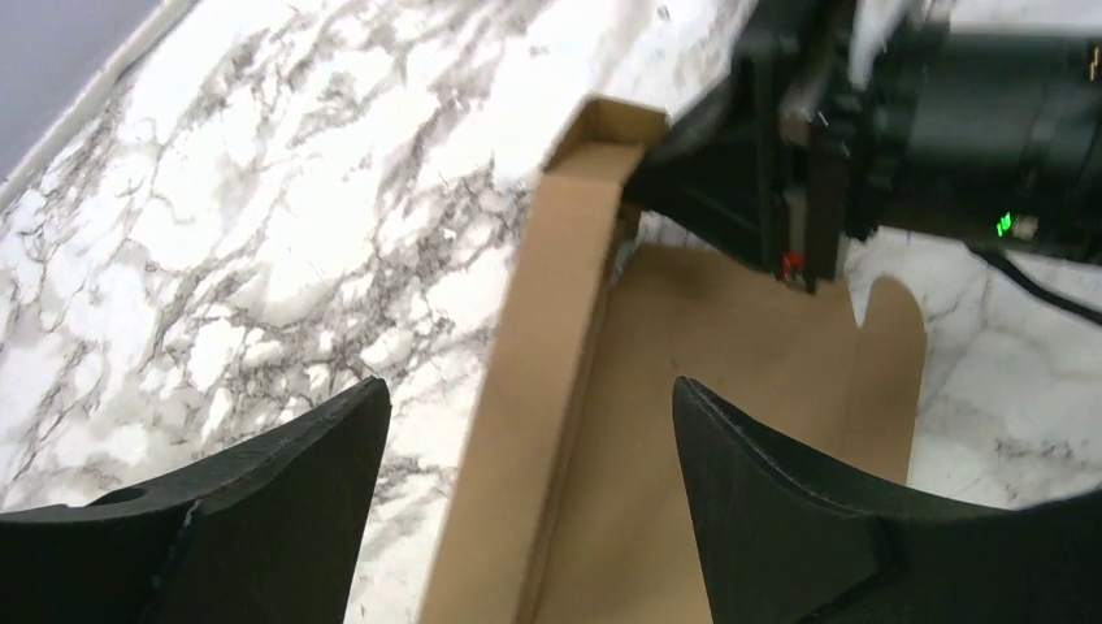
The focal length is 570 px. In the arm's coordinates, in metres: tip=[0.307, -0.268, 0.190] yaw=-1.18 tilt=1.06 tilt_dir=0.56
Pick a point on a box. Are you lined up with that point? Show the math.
Box: pixel (568, 545)
Spot straight below the gripper: (562, 393)
Gap right in the picture ≈ -0.037 m
Gap up in the picture ≈ -0.080 m
Picture right, in the arm's axes = (cos(yaw), sin(yaw)) = (cos(-1.18), sin(-1.18)) = (0.381, -0.925)
Picture up, in the arm's axes = (-sin(yaw), cos(yaw)) = (0.925, 0.381)
Move = gap right × picture right + gap up × picture up = -0.037 × (0.381, -0.925) + (-0.080) × (0.925, 0.381) = (-0.088, 0.004) m
Goal = tip + move = (0.307, -0.268) + (-0.088, 0.004) = (0.219, -0.264) m
Distance to move = √((-0.088)² + 0.004²) = 0.088 m
Lined up (within 0.02 m)? 0.088 ≥ 0.02, so no
